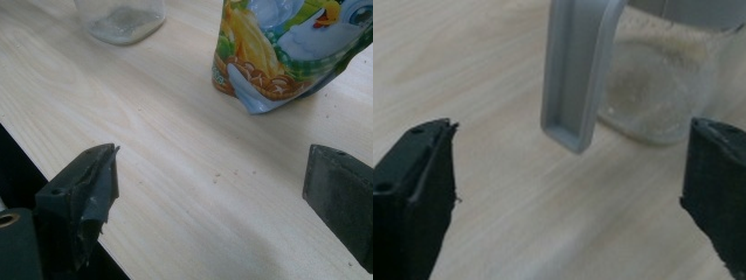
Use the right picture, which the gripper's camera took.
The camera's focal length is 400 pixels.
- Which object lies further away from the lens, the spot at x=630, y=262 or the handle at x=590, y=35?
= spot at x=630, y=262
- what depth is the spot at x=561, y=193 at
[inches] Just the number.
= 6.8
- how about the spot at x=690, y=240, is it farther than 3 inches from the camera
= Yes.
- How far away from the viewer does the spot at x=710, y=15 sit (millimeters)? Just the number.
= 128
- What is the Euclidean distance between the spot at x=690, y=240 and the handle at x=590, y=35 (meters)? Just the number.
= 0.093
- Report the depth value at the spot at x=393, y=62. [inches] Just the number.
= 8.8
